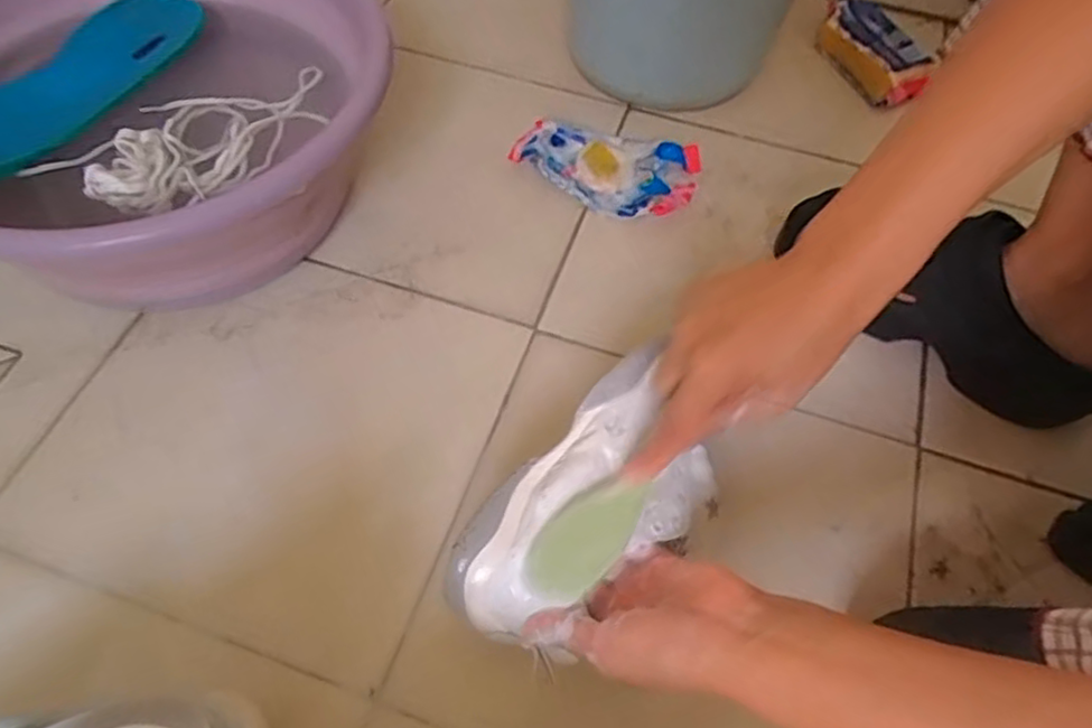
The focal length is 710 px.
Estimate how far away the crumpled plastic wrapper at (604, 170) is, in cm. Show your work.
Endpoints: (508, 154), (697, 187)
Physical span ~ 17.7 cm
Apparent span = sqrt((697 - 508)**2 + (187 - 154)**2) = 192 px
Depth = focal length * physical span / apparent span = 710 * 17.7 / 192 = 65.5 cm
